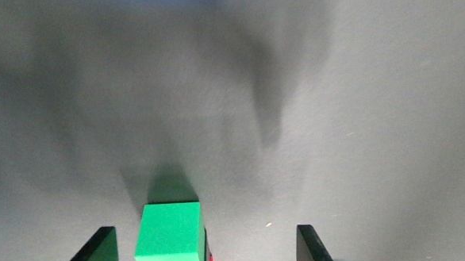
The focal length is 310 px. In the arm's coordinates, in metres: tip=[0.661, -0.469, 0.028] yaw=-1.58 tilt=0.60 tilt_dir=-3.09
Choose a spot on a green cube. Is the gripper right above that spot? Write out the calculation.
Green cube: pixel (169, 241)
Where the gripper would land: (207, 195)
Gap right in the picture ≈ -0.020 m
Gap up in the picture ≈ 0.000 m
Picture right, in the arm's axes = (cos(yaw), sin(yaw)) = (cos(-1.58), sin(-1.58)) = (-0.009, -1.000)
Picture up, in the arm's axes = (-sin(yaw), cos(yaw)) = (1.000, -0.009)
Move = gap right * picture right + gap up * picture up = -0.020 * (-0.009, -1.000) + 0.000 * (1.000, -0.009) = (0.000, 0.020) m
Goal = tip + move = (0.661, -0.469) + (0.000, 0.020) = (0.661, -0.449) m
Distance to move = sqrt(0.000^2 + 0.020^2) = 0.02000 m
Lined up (within 0.02 m)? 0.02000 >= 0.02, so no
